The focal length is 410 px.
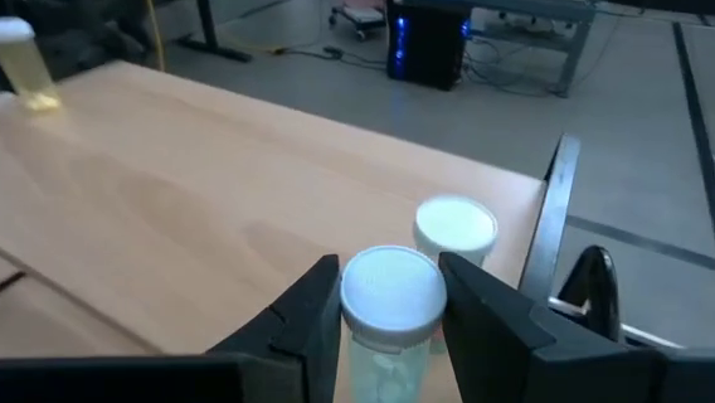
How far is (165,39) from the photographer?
10.662 ft

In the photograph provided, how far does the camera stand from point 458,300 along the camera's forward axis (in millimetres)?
86

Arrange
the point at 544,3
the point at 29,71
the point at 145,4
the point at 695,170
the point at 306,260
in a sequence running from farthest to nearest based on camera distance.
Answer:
the point at 145,4
the point at 544,3
the point at 695,170
the point at 29,71
the point at 306,260

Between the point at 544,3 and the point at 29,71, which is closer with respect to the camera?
the point at 29,71

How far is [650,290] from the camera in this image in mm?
1453

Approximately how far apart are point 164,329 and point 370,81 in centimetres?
273.2

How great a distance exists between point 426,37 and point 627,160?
4.489 feet

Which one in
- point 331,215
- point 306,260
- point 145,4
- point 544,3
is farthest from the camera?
point 145,4

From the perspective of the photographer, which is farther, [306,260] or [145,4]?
[145,4]

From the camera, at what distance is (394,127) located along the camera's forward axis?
2.285 metres

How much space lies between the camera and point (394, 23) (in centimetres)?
265.8

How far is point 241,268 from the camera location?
0.194 metres

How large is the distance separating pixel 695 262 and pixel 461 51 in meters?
1.707

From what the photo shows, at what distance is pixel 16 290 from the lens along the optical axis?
0.362 meters

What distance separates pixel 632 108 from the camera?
2549mm

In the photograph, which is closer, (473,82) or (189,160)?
(189,160)

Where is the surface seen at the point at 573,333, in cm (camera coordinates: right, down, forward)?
(3.4, 2.1, 6.5)

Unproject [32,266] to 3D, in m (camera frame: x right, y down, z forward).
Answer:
(-0.156, 0.031, 0.193)

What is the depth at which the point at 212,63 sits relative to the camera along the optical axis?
296.2 centimetres

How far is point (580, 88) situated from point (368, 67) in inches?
57.52

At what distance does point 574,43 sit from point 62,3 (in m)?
3.436

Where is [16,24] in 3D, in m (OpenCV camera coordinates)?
(-0.239, -0.124, 0.282)

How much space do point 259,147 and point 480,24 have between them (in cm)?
322.6
